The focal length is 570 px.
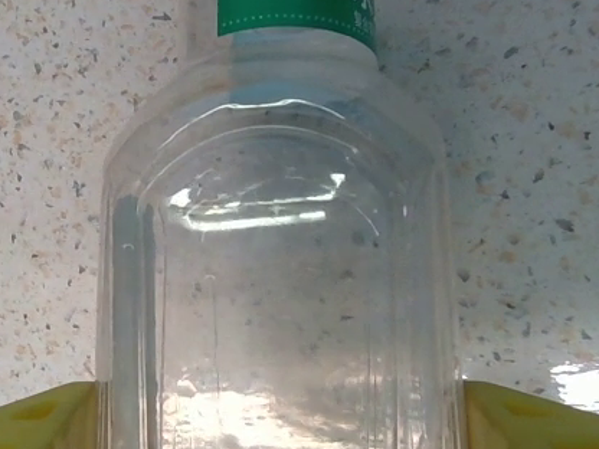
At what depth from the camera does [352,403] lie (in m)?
0.089

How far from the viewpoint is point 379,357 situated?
3.59 inches

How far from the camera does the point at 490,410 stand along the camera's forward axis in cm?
8.0

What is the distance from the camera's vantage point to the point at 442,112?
14.0 cm

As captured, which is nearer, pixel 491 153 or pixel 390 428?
pixel 390 428

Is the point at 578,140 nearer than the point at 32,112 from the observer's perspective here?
Yes

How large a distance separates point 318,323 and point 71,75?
0.113m

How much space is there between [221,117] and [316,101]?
15mm

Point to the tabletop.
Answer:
(556, 68)

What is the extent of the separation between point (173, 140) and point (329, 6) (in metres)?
0.034

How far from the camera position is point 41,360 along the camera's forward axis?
0.564 ft

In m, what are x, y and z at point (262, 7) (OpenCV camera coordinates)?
(-0.006, -0.036, 0.091)

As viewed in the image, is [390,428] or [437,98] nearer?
[390,428]

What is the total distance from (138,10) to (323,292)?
0.343 feet

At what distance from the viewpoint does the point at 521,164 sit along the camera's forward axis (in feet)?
0.455

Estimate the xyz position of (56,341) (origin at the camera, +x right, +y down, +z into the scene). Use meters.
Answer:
(-0.074, 0.036, 0.170)

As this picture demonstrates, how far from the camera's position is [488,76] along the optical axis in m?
0.137

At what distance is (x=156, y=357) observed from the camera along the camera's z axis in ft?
0.292
